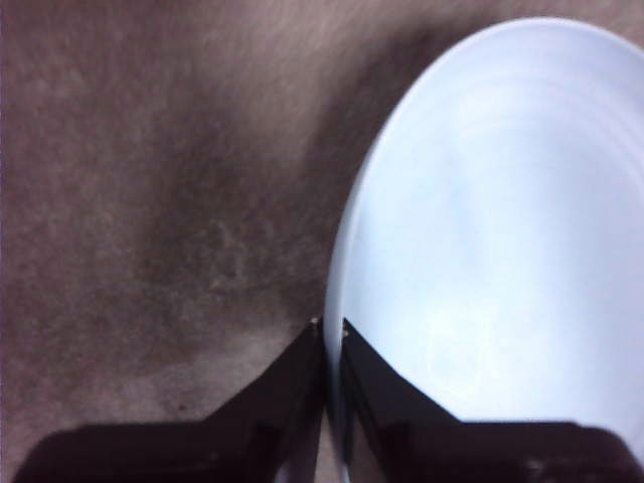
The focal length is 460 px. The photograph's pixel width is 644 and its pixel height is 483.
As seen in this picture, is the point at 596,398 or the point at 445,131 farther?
the point at 596,398

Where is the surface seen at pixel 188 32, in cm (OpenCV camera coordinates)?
(-4.5, -6.7, 14.7)

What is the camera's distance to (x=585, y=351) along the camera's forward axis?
18.5 centimetres

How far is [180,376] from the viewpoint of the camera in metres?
0.145

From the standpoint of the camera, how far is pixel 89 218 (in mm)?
138

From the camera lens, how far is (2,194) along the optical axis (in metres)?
0.132

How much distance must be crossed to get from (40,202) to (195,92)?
5.7 cm

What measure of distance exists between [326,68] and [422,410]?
0.121m

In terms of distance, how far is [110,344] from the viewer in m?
0.139

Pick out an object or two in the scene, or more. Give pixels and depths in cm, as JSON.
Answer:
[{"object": "plate", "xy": [503, 222], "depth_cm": 17.3}]

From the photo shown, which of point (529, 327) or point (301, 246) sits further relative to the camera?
point (529, 327)

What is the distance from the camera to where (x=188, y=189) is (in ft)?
0.480

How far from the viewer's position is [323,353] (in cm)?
11.3

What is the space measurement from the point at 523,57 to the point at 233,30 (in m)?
0.100

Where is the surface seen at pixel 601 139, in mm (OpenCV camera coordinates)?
(109, -41, 184)

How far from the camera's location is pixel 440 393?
16.0cm

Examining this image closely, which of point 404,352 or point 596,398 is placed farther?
point 596,398

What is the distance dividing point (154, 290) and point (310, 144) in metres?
0.070
